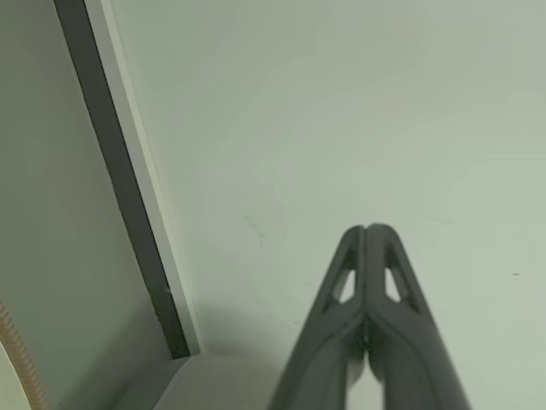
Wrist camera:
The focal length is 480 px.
Relative to the camera, is pixel x=255, y=287 nearer than pixel x=13, y=218?
Answer: no
What's the camera depth reading for pixel x=22, y=29?
Answer: 605mm
Given pixel x=307, y=50 and pixel x=54, y=131, return the one farther from the camera.
Answer: pixel x=54, y=131
Would pixel x=19, y=310 be more than 1000mm from the camera in this shot?
Answer: no
What depth does the camera see pixel x=64, y=333 at?
Answer: 696mm
how far pixel x=307, y=50 from pixel x=13, y=218
Answer: 395mm
